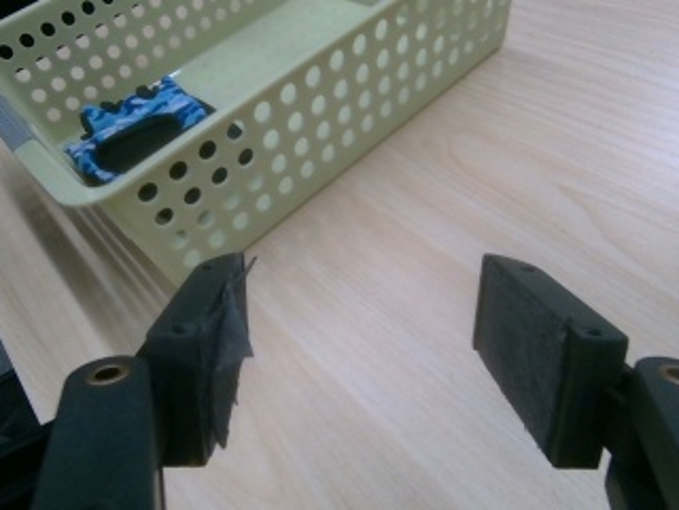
What is the depth value of the basket at (317, 96) (inches)?

8.6 inches, roughly.

How far is pixel (15, 239) from where the picture was taken (inches)?

I'd estimate 11.0 inches.

i need the depth for pixel (353, 415)
(in inches)

I'd estimate 7.4 inches.

From where this photo was taken, how far away is pixel (71, 113) (inches)?

Approximately 12.7 inches.

